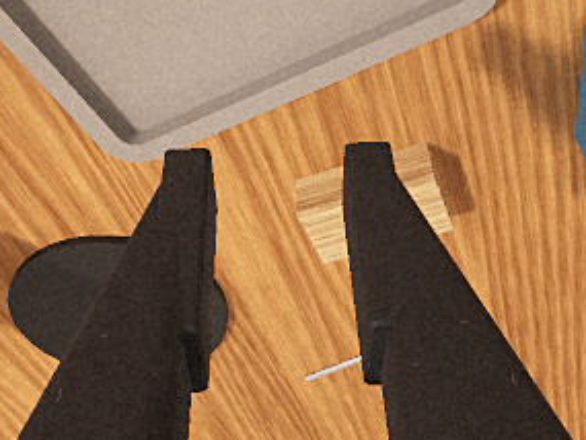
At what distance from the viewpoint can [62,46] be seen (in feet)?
0.706

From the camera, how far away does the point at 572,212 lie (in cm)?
27.3

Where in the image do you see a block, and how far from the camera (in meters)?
[327, 212], 0.247 meters

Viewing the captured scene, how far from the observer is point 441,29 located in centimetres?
20.4

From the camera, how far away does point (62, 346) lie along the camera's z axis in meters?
0.327

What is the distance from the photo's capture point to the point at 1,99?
0.767 feet
